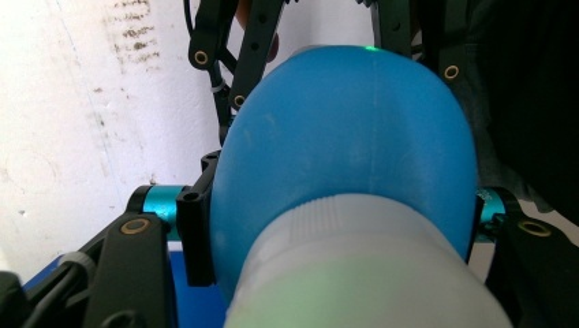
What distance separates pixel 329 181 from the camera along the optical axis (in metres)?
0.078

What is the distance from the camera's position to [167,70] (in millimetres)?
275

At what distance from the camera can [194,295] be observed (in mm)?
276

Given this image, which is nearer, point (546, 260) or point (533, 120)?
point (546, 260)

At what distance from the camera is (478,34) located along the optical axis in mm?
346

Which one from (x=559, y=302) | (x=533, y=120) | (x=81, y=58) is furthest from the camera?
(x=533, y=120)

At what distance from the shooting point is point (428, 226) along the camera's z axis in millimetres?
71

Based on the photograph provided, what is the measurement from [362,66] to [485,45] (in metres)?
0.358

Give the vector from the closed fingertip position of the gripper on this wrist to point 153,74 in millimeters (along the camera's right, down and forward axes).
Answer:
(-137, -91, 162)

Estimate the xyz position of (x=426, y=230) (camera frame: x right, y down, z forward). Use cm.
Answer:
(3.2, 1.5, 6.9)

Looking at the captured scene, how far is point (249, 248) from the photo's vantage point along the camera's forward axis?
0.082m

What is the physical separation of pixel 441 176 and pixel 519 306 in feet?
0.111

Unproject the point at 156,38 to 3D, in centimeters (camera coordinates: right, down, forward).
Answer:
(-12.0, -11.3, 26.5)

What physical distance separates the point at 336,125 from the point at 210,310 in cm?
24.4

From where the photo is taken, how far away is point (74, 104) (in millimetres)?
285

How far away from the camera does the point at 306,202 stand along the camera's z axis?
0.078 m

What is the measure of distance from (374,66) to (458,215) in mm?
47

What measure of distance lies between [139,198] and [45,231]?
33.3 centimetres

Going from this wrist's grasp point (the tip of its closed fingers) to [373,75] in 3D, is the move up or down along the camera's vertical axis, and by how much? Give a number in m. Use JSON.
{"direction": "up", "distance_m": 0.031}

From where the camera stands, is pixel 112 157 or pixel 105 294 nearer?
pixel 105 294

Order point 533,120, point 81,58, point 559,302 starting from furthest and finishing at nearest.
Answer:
point 533,120 → point 81,58 → point 559,302

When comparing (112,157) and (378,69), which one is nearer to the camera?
(378,69)

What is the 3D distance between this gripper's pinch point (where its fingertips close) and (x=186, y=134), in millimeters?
217

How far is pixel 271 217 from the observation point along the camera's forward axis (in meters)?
0.080

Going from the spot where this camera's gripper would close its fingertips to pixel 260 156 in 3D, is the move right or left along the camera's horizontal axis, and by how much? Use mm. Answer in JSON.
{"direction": "left", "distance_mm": 18}

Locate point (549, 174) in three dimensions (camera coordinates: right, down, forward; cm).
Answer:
(27.0, 1.1, 30.6)

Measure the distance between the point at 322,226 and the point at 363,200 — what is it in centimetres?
1.5
